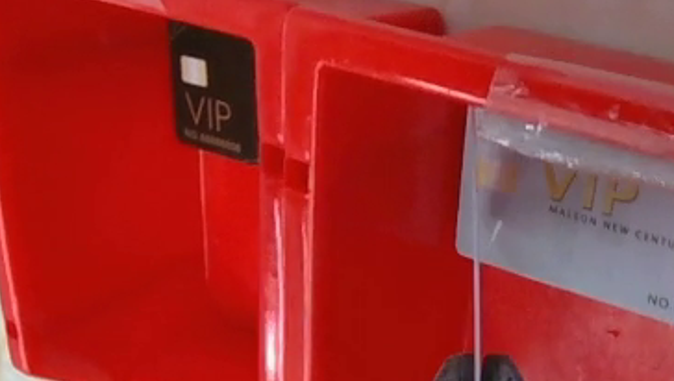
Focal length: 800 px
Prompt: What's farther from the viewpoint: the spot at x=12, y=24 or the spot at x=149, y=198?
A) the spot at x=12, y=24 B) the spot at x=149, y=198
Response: B

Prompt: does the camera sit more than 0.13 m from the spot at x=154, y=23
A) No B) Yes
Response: B

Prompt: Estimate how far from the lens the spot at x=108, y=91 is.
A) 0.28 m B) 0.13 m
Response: A

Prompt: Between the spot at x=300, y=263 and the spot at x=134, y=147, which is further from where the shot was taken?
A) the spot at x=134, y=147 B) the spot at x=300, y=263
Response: A

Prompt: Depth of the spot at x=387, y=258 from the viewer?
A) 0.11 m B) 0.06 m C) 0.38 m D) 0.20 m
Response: D

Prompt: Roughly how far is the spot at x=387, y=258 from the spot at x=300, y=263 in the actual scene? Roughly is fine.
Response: 0.03 m.

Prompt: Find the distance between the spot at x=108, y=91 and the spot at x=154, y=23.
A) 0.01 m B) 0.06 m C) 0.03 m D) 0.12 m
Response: C

